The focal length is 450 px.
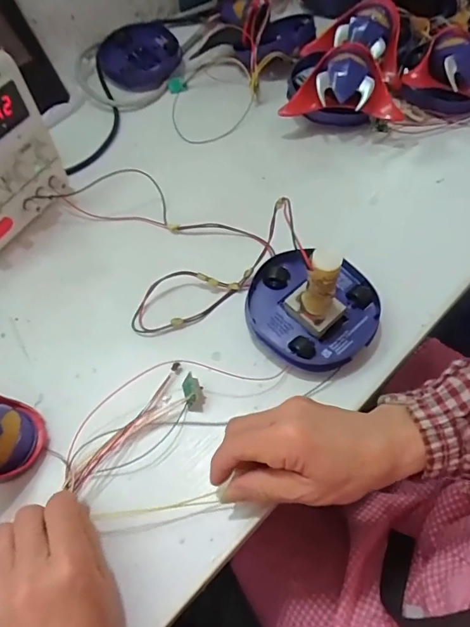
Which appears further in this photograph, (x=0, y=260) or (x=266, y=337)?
(x=0, y=260)

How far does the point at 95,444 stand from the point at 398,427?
224 mm

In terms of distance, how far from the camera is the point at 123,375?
0.385 metres

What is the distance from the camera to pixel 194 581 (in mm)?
301

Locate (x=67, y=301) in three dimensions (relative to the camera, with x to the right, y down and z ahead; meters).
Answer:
(-0.160, -0.012, 0.429)

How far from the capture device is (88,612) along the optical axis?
254 millimetres

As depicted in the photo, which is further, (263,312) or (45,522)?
(263,312)

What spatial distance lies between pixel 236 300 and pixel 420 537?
0.318 m

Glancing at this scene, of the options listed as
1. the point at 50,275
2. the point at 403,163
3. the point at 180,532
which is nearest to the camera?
the point at 180,532

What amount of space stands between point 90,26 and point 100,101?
12.6 cm

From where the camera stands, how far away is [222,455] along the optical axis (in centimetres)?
29.9

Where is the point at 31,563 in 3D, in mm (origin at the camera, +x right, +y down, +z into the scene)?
(-117, 144, 257)

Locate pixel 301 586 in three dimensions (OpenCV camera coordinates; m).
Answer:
(0.068, 0.276, 0.454)

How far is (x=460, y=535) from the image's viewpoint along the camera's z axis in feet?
1.300

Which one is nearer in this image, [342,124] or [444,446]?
[444,446]

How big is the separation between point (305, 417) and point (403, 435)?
6.5 centimetres

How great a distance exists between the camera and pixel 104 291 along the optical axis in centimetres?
43.1

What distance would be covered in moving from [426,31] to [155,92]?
353 mm

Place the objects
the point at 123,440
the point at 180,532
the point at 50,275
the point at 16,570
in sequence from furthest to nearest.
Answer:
the point at 50,275 > the point at 123,440 > the point at 180,532 > the point at 16,570

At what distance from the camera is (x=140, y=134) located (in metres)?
0.546

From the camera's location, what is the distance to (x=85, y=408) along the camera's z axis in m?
0.372

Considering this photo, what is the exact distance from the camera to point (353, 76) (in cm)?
48.4

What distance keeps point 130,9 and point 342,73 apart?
367mm
